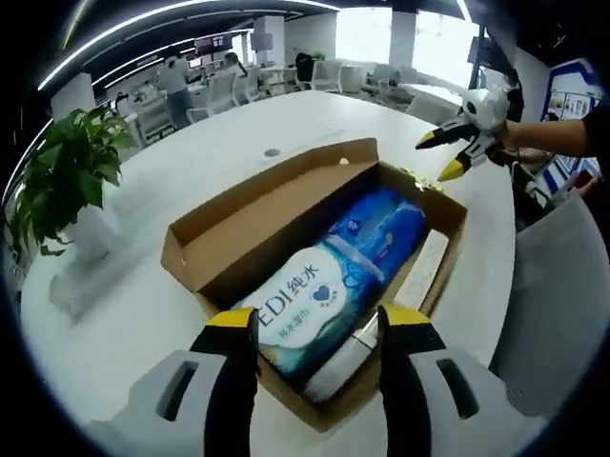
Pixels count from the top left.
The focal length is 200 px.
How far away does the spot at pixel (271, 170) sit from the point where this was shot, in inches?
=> Roughly 13.6 in.
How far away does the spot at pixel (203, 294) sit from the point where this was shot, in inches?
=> Roughly 6.0 in.
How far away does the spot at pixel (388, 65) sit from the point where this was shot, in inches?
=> Roughly 125.1 in.
